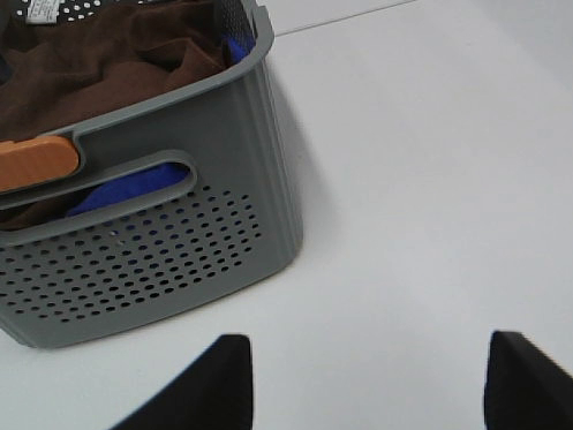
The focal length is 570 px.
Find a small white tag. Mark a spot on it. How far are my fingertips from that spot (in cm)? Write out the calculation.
Where the fingertips would meet: pixel (366, 373), depth ≈ 12.1 cm
Small white tag: pixel (43, 7), depth ≈ 55.5 cm
Ahead = object depth − fingertip depth = 55.5 − 12.1 = 43.4 cm
Right of the fingertips ≈ -31.2 cm
Down from the fingertips ≈ -24.1 cm
Distance = √(ahead² + right² + down²) = √(43.4² + (-31.2)² + (-24.1)²) = 58.6 cm
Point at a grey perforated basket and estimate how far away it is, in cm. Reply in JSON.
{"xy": [172, 259], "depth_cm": 38.8}
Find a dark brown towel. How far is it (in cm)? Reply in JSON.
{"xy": [108, 72], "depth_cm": 48.8}
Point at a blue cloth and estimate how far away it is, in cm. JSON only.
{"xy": [133, 186], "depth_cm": 34.1}
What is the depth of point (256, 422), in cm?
38.1
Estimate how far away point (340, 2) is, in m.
0.754
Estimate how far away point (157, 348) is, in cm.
42.5
